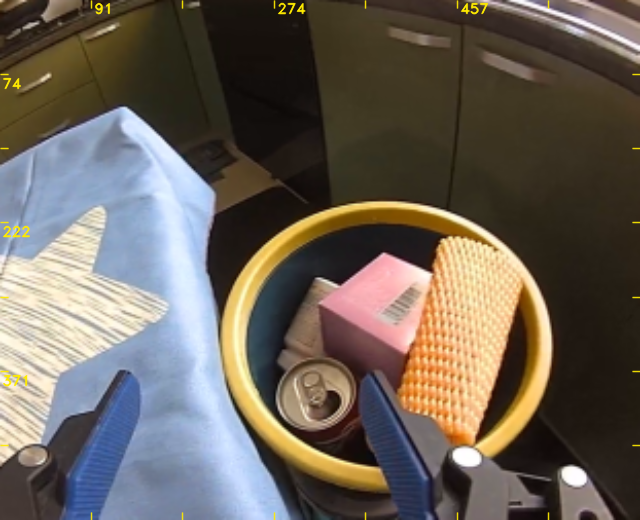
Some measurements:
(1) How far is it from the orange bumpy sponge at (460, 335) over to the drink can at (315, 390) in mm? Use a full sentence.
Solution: distance from the orange bumpy sponge at (460, 335) to the drink can at (315, 390) is roughly 105 millimeters
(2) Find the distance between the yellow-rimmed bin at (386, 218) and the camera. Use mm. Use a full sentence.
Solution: Looking through the camera, the yellow-rimmed bin at (386, 218) is about 342 millimeters away.
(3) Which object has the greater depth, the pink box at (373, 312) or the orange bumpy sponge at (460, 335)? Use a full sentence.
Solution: Of the pair the pink box at (373, 312) and the orange bumpy sponge at (460, 335), the one farther out is the pink box.
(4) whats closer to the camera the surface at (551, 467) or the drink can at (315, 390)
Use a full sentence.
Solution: In the comparison between the surface at (551, 467) and the drink can at (315, 390), the closer to the camera is the drink can at (315, 390).
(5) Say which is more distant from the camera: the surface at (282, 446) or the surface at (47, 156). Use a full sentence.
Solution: Of the surface at (282, 446) and the surface at (47, 156), the more distant from the viewpoint is the surface at (47, 156).
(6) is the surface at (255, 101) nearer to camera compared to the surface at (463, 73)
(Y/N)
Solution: N
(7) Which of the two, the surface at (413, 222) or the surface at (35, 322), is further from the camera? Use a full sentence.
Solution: Measured from the camera, the farther of the surface at (413, 222) and the surface at (35, 322) is the surface at (413, 222).
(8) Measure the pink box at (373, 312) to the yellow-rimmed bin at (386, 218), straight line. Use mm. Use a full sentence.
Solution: A straight line from the pink box at (373, 312) to the yellow-rimmed bin at (386, 218) would be 106 millimeters long.
